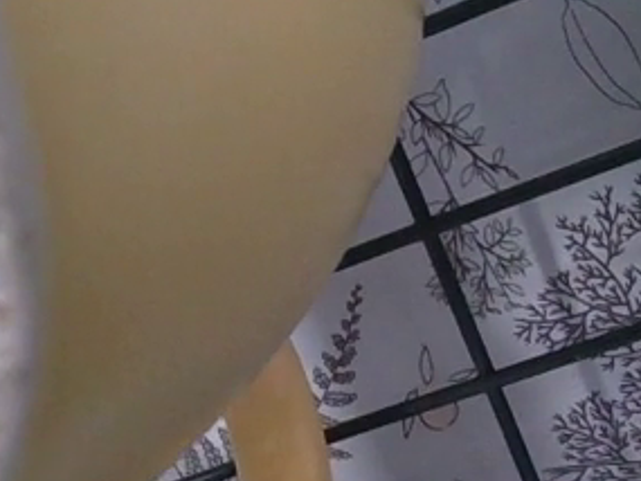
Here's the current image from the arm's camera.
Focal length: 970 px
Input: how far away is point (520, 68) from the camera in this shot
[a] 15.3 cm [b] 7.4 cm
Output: [a]
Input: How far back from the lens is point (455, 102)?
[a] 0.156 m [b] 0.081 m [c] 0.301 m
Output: [a]
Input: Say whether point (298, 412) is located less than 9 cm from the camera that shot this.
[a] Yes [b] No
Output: [b]
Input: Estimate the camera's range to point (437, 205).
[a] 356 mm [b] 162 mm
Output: [b]
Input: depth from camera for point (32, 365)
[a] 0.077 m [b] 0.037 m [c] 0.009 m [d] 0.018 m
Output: [b]
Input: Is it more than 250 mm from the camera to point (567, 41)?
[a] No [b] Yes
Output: [a]
